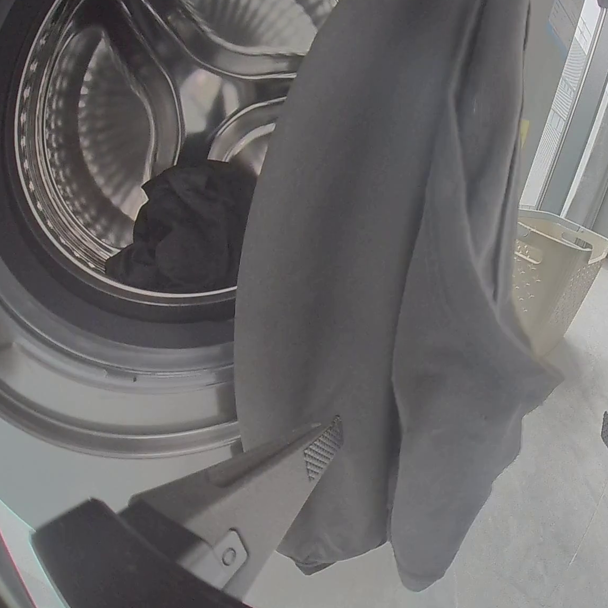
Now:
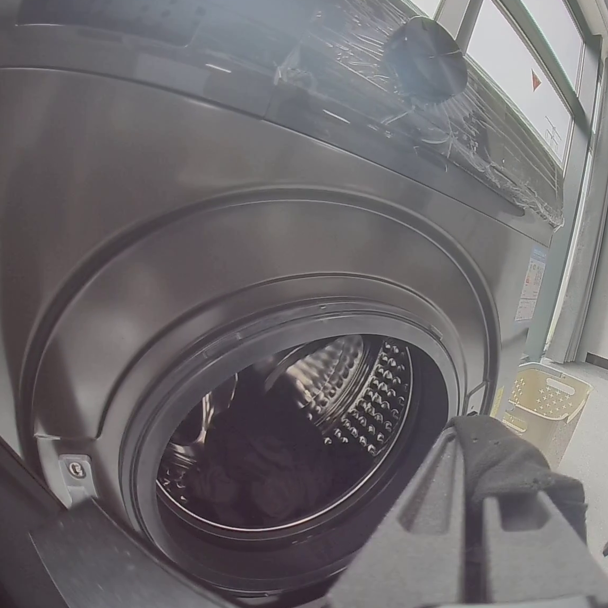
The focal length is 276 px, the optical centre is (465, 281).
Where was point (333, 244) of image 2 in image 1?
out of view
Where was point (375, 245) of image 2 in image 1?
out of view
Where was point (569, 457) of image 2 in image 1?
[576, 328]
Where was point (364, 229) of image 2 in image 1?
out of view
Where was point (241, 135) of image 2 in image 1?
out of view
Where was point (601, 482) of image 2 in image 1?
out of view
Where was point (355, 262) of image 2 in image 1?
out of view
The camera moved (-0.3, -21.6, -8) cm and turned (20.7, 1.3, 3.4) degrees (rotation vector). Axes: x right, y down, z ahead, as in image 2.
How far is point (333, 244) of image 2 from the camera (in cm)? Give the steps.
Match in image 1: out of view, so can't triangulate
Depth by eye ≈ 15.4 cm
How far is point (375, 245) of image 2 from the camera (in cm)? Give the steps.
Match in image 1: out of view, so can't triangulate
Depth by eye ≈ 17.7 cm
